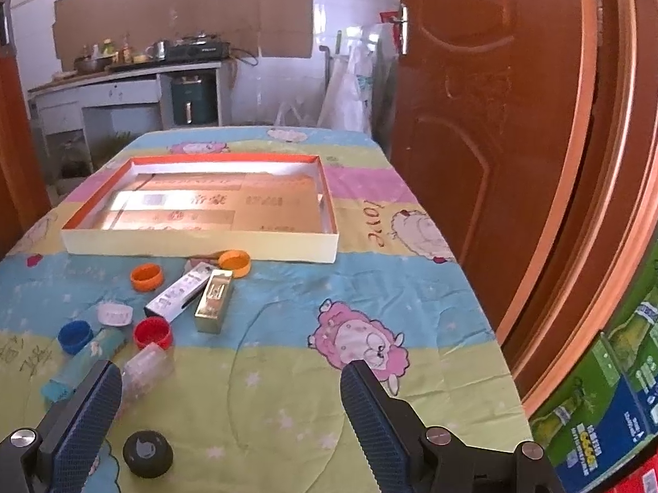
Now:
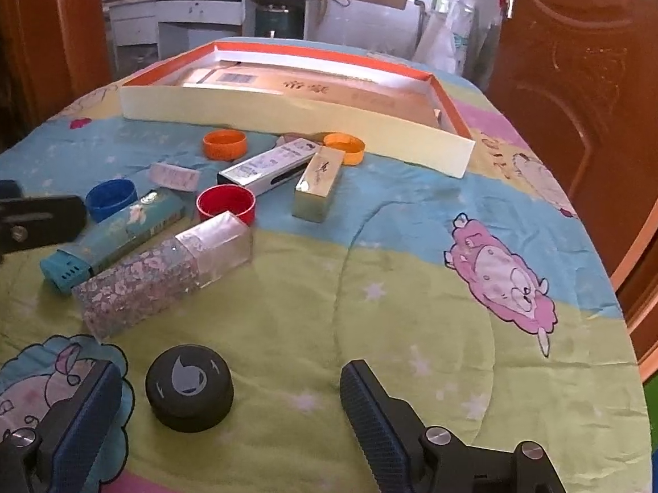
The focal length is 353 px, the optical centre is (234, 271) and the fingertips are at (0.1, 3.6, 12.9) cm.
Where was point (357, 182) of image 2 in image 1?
[244, 292]
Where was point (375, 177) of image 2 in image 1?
[259, 284]
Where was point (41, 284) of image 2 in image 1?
[44, 403]
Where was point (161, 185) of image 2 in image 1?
[107, 324]
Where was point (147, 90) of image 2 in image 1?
[81, 232]
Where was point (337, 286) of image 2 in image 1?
[228, 379]
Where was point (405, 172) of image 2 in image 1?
[285, 271]
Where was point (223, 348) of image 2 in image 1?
[164, 429]
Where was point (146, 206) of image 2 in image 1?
[100, 342]
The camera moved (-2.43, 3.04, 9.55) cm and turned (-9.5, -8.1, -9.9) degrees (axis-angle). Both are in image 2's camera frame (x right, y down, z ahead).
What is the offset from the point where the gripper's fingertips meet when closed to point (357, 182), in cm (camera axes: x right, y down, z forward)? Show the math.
Match in image 1: (244, 292)
Lens distortion: too large to triangulate
Estimated depth ≈ 21.1 cm
Right of the camera ≈ 7.9 cm
Down from the camera ≈ -5.7 cm
From the fingertips = (right, down, depth) - fingertips = (7.9, -5.7, 21.1) - (0.1, 3.6, 12.9) = (7.8, -9.3, 8.2) cm
Between the fingers? no
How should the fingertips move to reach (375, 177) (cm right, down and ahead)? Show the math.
Match in image 1: (259, 284)
Lens distortion: too large to triangulate
Estimated depth ≈ 21.6 cm
Right of the camera ≈ 9.5 cm
Down from the camera ≈ -6.3 cm
From the fingertips = (right, down, depth) - fingertips = (9.5, -6.3, 21.6) - (0.1, 3.6, 12.9) = (9.4, -9.9, 8.7) cm
Between the fingers? no
